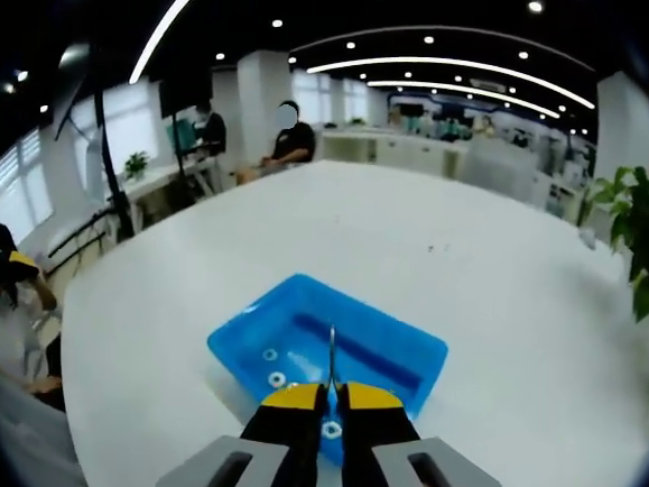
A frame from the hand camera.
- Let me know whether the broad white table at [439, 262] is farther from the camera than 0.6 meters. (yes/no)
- no
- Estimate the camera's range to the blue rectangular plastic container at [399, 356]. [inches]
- 7.3 inches
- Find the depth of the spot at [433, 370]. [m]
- 0.141 meters
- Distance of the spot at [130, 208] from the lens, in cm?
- 141.9 centimeters
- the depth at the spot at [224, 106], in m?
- 3.420 meters
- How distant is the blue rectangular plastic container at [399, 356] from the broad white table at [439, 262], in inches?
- 8.4 inches
